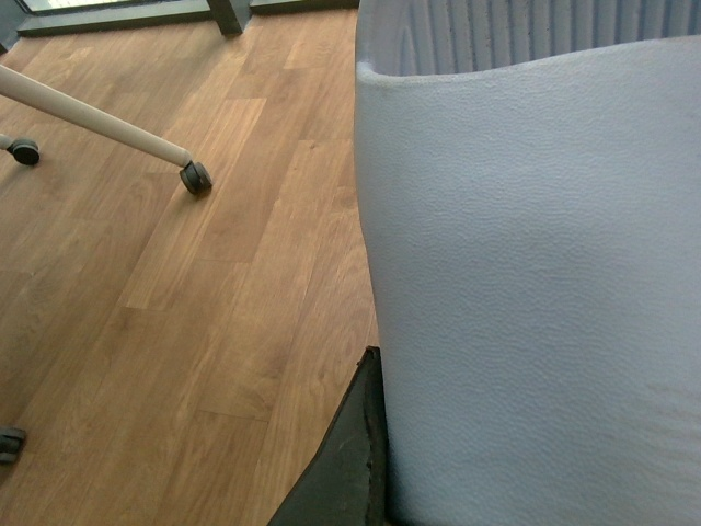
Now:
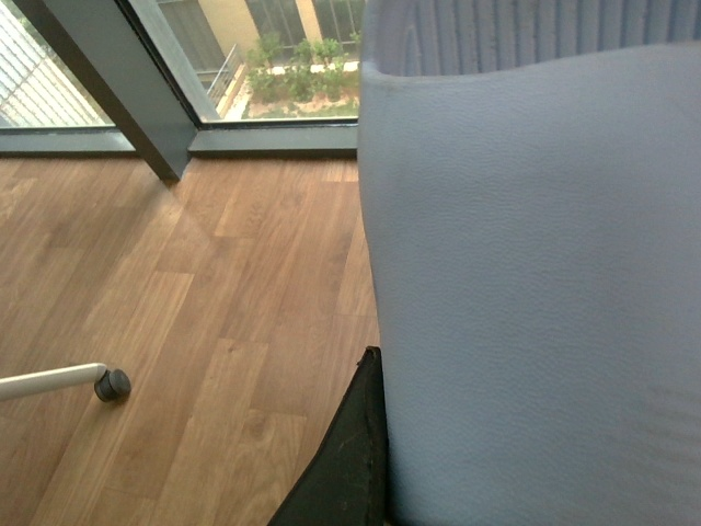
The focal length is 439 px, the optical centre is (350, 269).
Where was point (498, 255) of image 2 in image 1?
moved
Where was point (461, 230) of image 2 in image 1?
moved
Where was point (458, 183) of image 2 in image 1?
moved
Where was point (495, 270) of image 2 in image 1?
moved
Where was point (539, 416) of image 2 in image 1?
moved
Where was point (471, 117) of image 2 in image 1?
moved
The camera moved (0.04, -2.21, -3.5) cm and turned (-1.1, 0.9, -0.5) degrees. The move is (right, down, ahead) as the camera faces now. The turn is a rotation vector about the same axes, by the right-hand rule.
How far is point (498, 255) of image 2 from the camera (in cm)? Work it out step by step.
Match in image 1: it moved, so can't triangulate
Depth by eye ≈ 6.7 cm
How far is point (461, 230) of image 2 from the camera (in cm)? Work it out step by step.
Match in image 1: it moved, so can't triangulate
Depth by eye ≈ 6.8 cm
